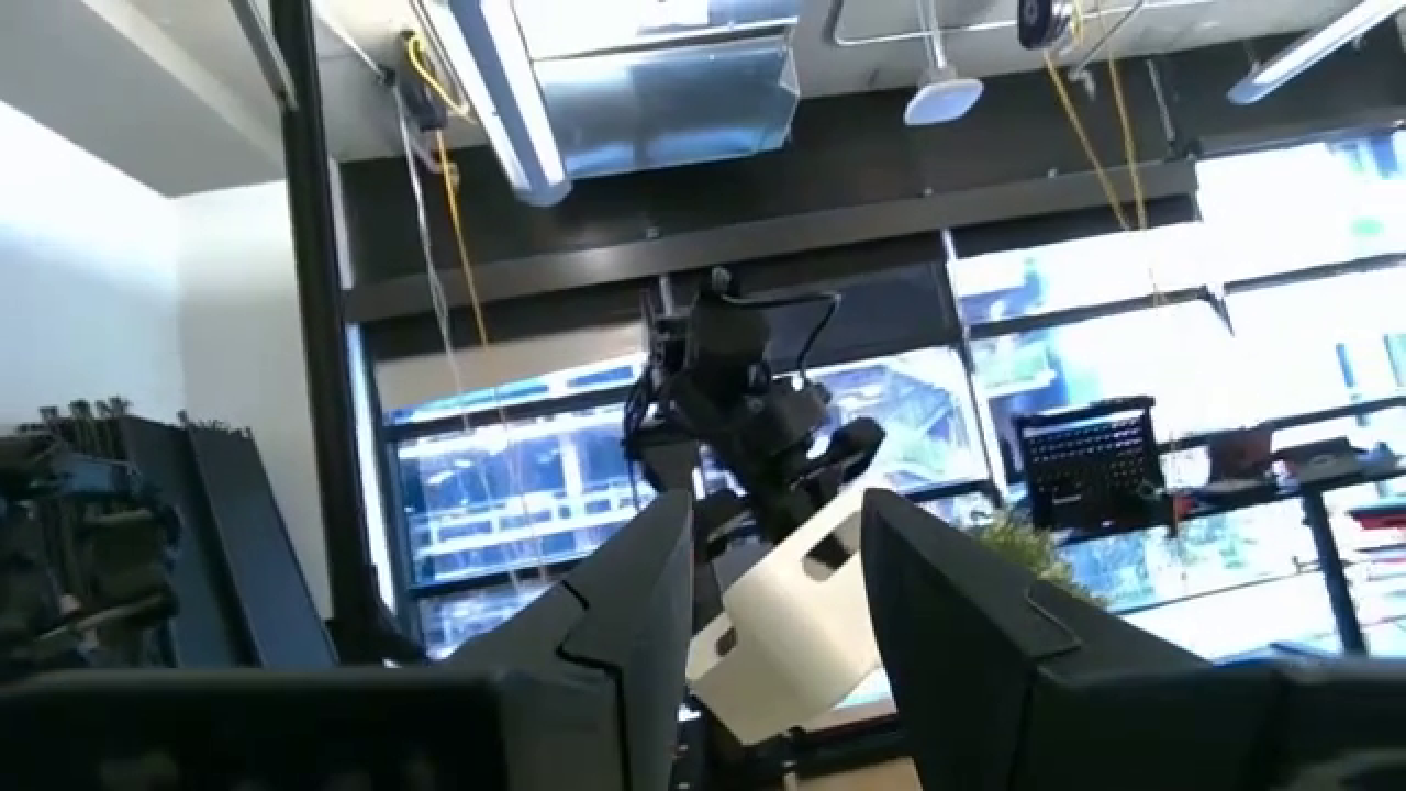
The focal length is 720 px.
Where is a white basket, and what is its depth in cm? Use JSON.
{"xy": [798, 658], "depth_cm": 40.1}
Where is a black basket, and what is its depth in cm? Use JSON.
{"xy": [1095, 484], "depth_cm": 259.3}
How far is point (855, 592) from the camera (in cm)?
40.7
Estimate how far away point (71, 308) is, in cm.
263.1
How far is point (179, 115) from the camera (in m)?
2.740
